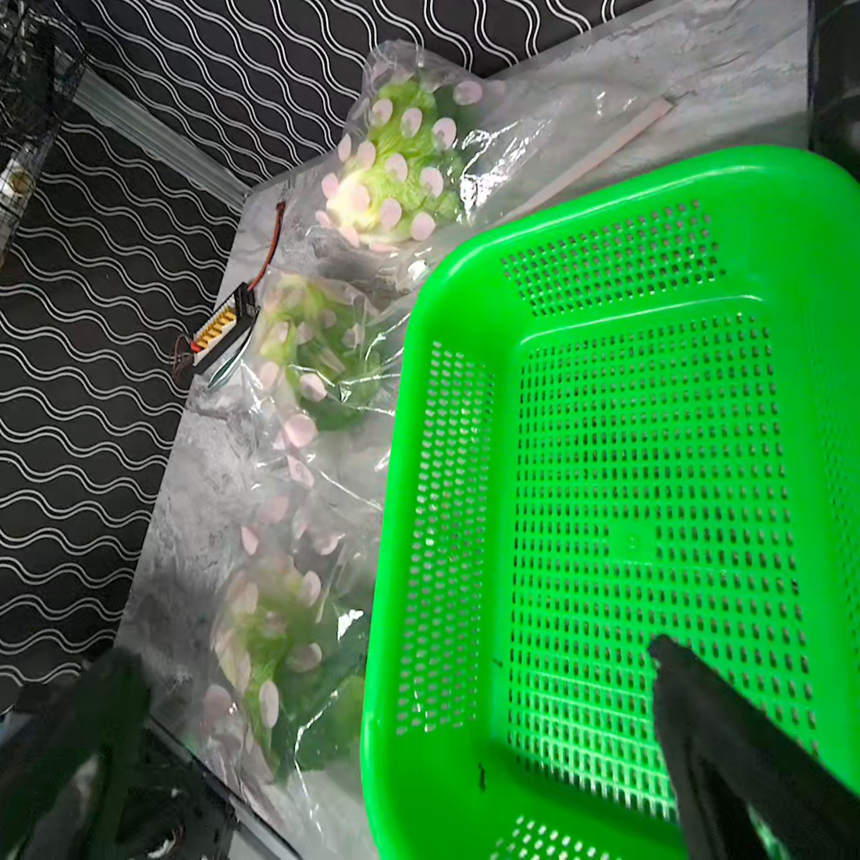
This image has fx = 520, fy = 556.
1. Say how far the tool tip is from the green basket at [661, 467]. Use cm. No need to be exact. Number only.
30
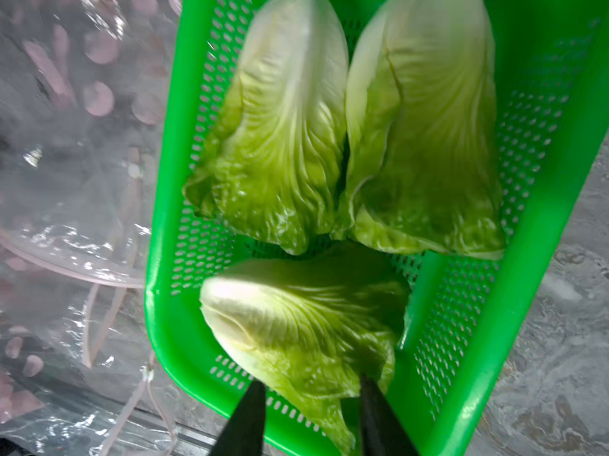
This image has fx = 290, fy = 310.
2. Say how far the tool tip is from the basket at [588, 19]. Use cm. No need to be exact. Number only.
22
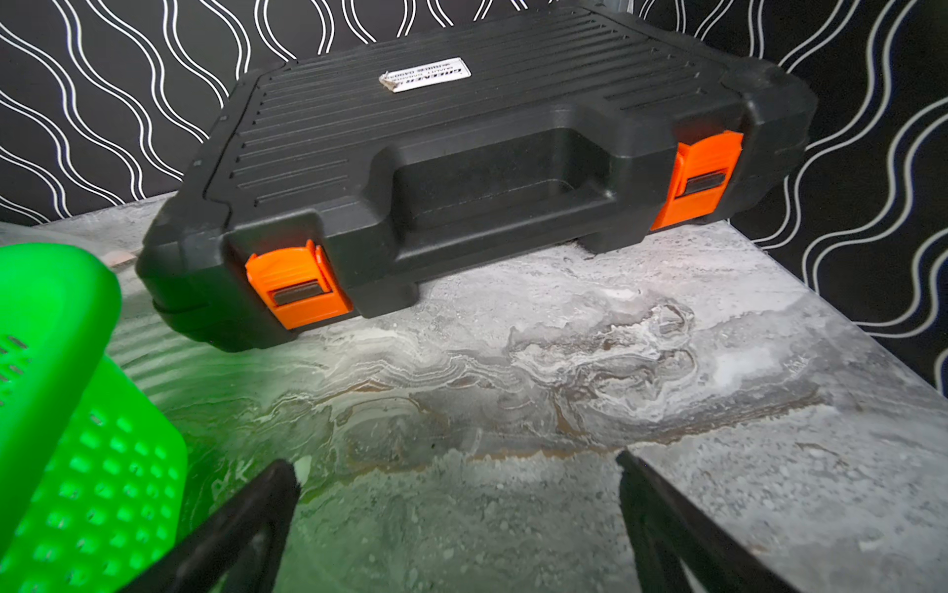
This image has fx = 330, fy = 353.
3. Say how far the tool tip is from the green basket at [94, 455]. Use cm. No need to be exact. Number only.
12
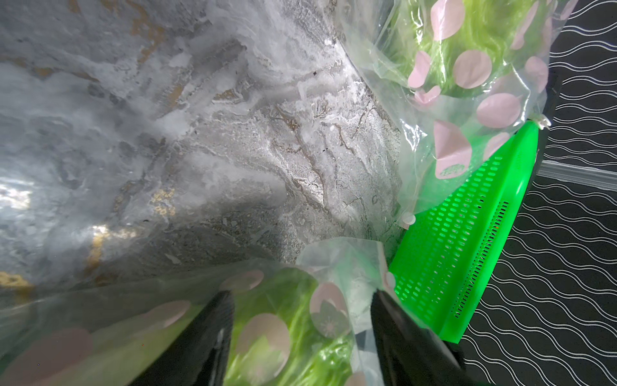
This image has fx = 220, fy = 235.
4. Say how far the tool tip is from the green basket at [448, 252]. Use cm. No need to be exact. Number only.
27
